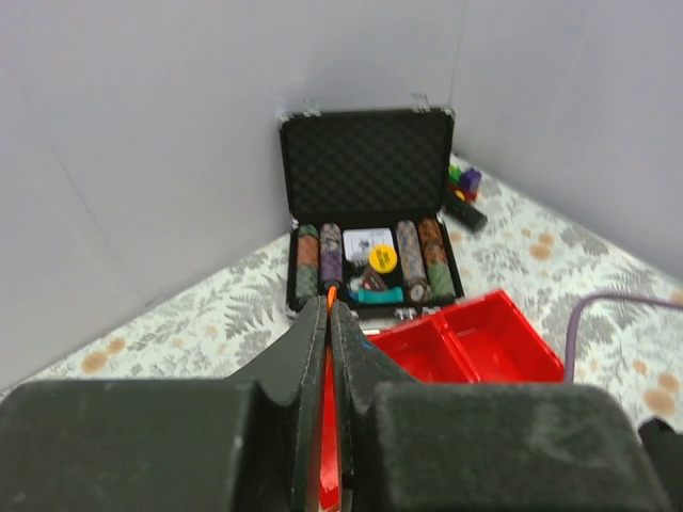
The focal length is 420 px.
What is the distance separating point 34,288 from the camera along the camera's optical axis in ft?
1.97

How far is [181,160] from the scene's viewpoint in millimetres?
640

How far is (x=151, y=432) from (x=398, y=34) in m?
0.87

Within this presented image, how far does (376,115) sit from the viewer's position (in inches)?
27.63

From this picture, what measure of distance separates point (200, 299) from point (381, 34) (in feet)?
1.90

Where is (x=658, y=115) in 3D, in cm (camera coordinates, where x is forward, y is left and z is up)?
(66.7, -52.6, 23.3)

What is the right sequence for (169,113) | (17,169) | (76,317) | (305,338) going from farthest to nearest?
(76,317) → (169,113) → (17,169) → (305,338)

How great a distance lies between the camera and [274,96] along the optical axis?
0.68m

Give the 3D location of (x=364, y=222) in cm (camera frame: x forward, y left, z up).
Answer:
(81.9, -6.1, 7.3)

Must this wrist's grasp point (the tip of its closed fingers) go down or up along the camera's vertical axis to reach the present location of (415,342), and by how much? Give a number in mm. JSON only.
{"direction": "down", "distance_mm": 111}

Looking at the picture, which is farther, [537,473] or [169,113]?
[169,113]

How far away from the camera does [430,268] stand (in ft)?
2.39

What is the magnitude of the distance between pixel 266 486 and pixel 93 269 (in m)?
0.71

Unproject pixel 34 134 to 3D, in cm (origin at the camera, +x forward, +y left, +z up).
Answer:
(49.5, 35.8, 15.0)

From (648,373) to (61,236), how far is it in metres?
0.89

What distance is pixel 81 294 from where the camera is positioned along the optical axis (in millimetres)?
656

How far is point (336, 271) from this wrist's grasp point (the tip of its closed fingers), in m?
0.58

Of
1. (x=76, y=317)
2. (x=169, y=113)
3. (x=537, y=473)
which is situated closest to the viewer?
(x=537, y=473)

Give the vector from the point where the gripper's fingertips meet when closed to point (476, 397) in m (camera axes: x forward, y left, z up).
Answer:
(-0.116, -0.013, 0.007)

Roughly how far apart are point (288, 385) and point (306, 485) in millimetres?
16

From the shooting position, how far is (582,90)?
2.424 feet

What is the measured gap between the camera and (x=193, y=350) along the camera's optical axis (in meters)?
0.69

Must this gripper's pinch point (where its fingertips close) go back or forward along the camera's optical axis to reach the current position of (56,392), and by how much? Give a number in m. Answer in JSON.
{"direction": "back", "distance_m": 0.116}

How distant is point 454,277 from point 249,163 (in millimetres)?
404

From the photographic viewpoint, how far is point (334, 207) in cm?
81.7

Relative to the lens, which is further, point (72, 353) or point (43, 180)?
point (72, 353)

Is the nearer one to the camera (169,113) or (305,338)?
(305,338)
